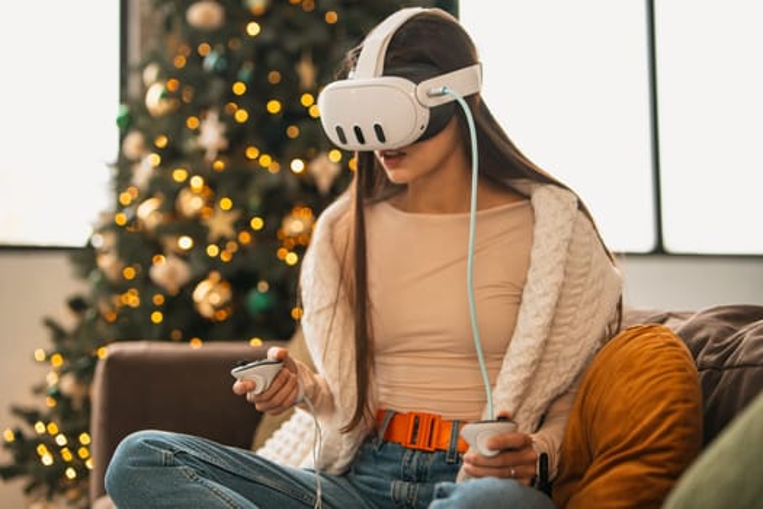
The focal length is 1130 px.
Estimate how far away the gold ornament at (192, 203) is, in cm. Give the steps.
Edge pixels: (177, 196), (202, 209)
Physical span ≈ 8.5 cm
Span in the image = sqrt((202 - 177)^2 + (209 - 196)^2) = 28 px
Distance from the camera = focal length * physical span / span in the image = 1130 * 8.5 / 28 = 343.0 cm
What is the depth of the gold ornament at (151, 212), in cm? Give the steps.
Edge pixels: (150, 197), (150, 231)
Physical span ≈ 10.2 cm
Span in the image = 231 - 197 = 34 px
Distance from the camera = focal length * physical span / span in the image = 1130 * 10.2 / 34 = 339.0 cm
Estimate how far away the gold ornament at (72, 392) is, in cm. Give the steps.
Edge pixels: (61, 376), (88, 401)
Physical span ≈ 11.3 cm
Span in the image = sqrt((88 - 61)^2 + (401 - 376)^2) = 37 px
Distance from the camera = focal length * physical span / span in the image = 1130 * 11.3 / 37 = 345.1 cm
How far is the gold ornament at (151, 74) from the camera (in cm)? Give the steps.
Edge pixels: (153, 62), (147, 87)
Physical span ≈ 7.9 cm
Span in the image = sqrt((153 - 147)^2 + (87 - 62)^2) = 26 px
Distance from the camera = focal length * physical span / span in the image = 1130 * 7.9 / 26 = 343.3 cm
